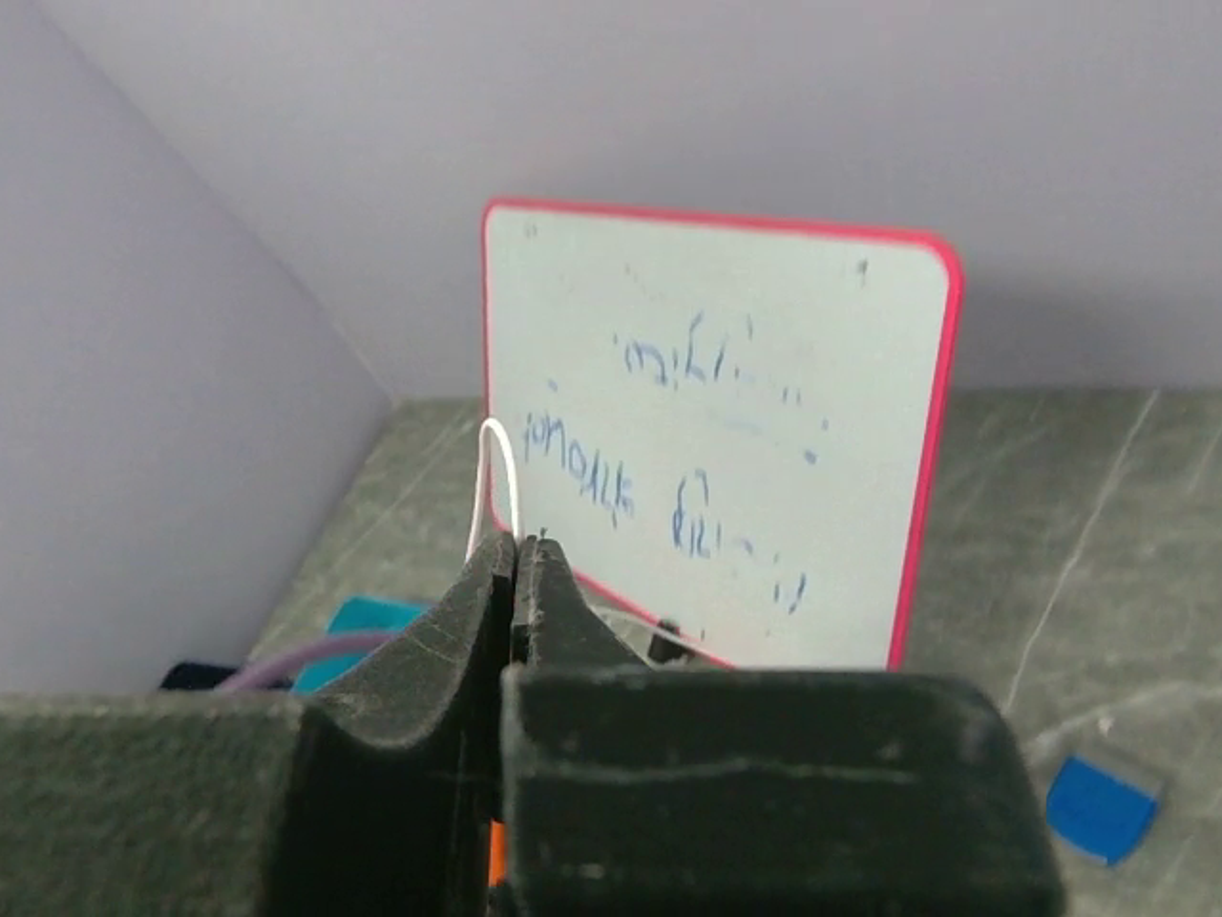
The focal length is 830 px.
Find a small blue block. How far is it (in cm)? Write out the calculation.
Position in the image: (1100, 807)
Edge pixels: (1079, 848), (1116, 775)
Apparent span = sqrt((1116 - 1079)^2 + (848 - 775)^2) = 82 px
Physical span ≈ 4.3 cm
Distance from the camera = focal length * physical span / apparent span = 830 * 4.3 / 82 = 43.5 cm
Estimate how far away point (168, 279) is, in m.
0.831
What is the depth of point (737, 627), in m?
0.555
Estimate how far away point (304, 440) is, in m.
0.964
